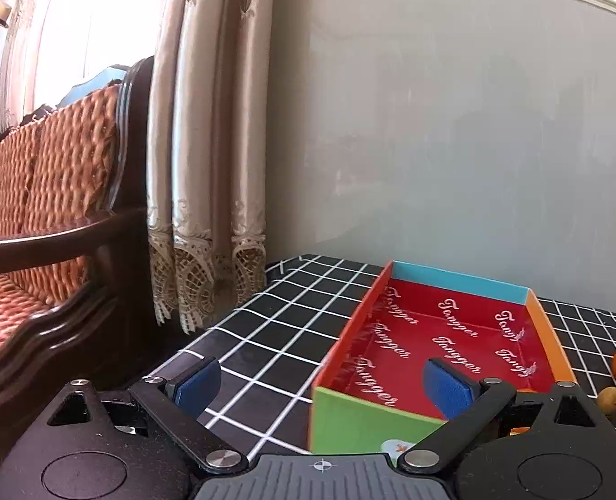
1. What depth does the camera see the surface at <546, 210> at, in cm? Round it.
Looks like 44 centimeters.
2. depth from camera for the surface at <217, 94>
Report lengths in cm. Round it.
It's 50 centimeters away.
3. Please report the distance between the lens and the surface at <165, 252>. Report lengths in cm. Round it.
Around 54 centimeters.
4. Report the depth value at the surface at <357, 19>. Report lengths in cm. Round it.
It's about 49 centimeters away.
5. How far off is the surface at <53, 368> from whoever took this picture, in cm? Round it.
I'd say 44 centimeters.
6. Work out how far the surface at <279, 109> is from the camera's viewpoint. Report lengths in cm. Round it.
59 centimeters.
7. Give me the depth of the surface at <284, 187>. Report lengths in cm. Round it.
Maybe 62 centimeters.
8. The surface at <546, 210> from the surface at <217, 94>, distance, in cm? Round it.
Somewhere around 56 centimeters.
